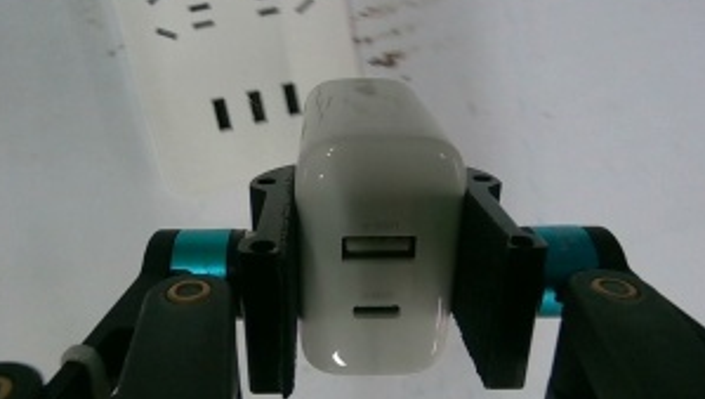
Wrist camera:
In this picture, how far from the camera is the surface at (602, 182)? 27.0 cm
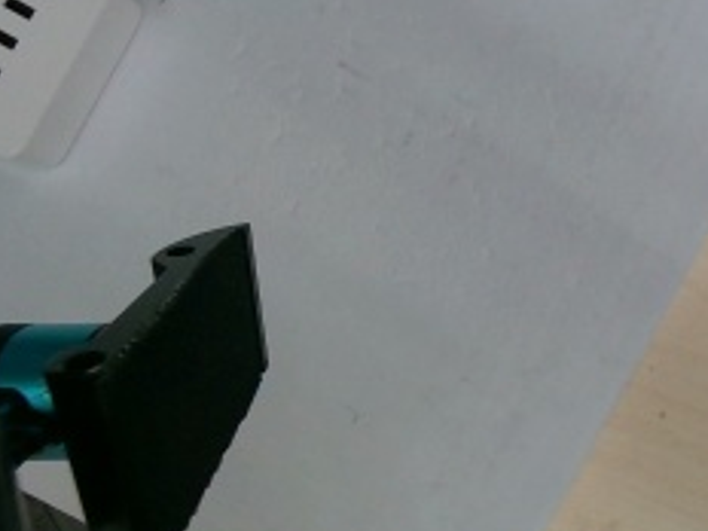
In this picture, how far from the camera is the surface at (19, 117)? 28.9 cm
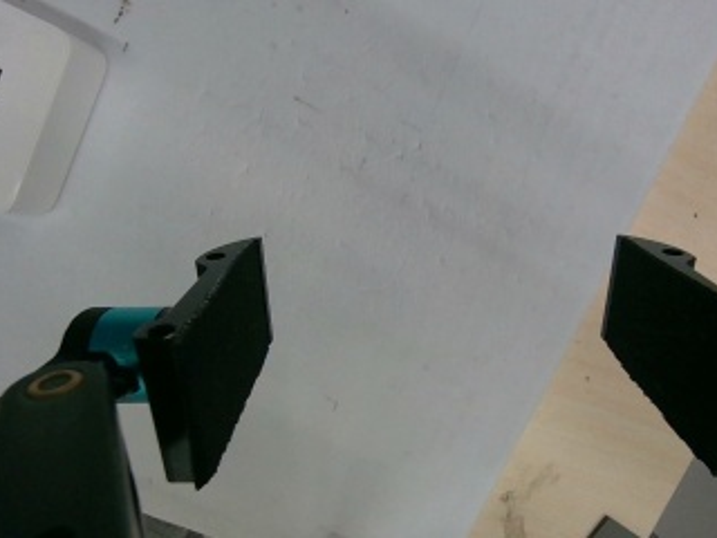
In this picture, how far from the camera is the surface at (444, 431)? 26.6 cm
